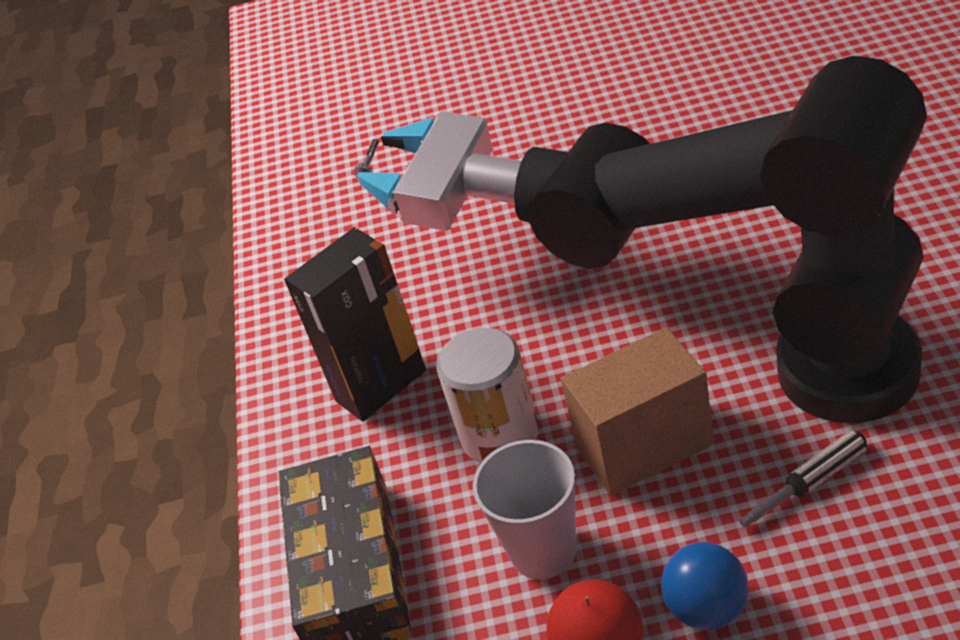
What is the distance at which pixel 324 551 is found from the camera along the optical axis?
1.036 m

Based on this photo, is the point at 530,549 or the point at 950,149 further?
the point at 950,149

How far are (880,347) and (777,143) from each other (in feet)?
0.677

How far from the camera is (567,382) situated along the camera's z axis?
1.067 meters

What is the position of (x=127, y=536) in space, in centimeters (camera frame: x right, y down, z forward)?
(-66.1, 40.6, 235.9)

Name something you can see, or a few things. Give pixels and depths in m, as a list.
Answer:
- ball (705, 586): 0.942 m
- bolt (367, 159): 1.270 m

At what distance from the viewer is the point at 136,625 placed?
7.254ft

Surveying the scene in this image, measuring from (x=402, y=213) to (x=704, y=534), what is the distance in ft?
1.396

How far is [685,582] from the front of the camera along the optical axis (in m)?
0.949

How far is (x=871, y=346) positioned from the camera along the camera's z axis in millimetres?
1023

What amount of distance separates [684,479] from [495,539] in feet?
0.564

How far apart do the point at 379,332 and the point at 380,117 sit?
479mm

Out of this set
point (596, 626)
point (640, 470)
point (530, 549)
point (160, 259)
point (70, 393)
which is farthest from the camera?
point (160, 259)

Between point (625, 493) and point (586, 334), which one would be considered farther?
point (586, 334)

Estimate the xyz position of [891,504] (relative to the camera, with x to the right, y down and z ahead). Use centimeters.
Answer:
(33.8, 15.1, 103.2)

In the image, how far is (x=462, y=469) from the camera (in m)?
1.147

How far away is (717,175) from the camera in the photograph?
3.345 ft

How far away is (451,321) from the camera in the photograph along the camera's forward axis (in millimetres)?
1287
